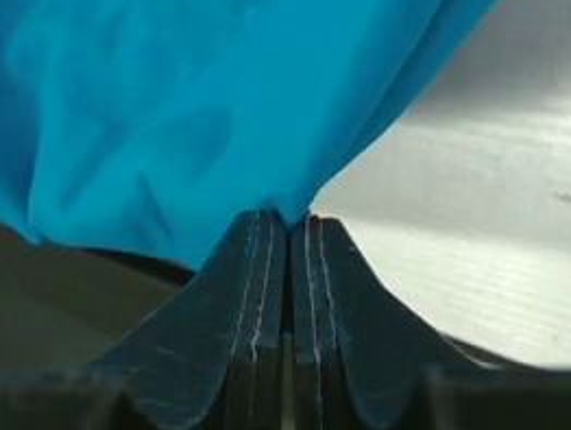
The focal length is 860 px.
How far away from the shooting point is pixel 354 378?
77mm

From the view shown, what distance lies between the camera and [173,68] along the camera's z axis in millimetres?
255

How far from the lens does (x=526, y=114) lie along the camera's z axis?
0.235 metres

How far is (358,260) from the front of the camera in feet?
0.380

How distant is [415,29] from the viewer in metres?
0.191

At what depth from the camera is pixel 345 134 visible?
18.3 cm

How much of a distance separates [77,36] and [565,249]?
160mm

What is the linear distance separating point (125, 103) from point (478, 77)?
104mm

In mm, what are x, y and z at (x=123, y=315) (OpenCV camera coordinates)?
(-69, 42, 371)

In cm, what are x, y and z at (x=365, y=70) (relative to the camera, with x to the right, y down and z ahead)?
(1.8, -3.2, 18.8)

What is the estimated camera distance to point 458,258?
26.4cm

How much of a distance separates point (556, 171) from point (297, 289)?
0.151 m

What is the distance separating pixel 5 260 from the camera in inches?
16.24

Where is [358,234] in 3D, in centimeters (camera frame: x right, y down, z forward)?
(2.4, 0.6, 28.3)

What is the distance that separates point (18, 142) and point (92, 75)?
0.030 m

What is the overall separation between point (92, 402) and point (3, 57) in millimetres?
244

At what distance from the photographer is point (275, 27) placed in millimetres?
232
